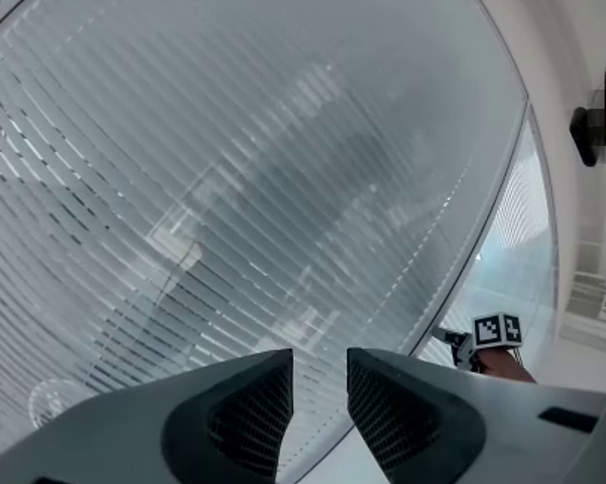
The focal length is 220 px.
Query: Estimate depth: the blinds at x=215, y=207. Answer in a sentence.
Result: In this image, the depth of the blinds at x=215, y=207 is roughly 27.8 cm.
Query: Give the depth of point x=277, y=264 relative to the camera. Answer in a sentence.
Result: From the viewpoint of this photo, point x=277, y=264 is 32.4 cm away.
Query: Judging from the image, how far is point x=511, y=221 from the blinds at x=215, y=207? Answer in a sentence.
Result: Measured in 3D, the distance from point x=511, y=221 to the blinds at x=215, y=207 is 88.4 cm.
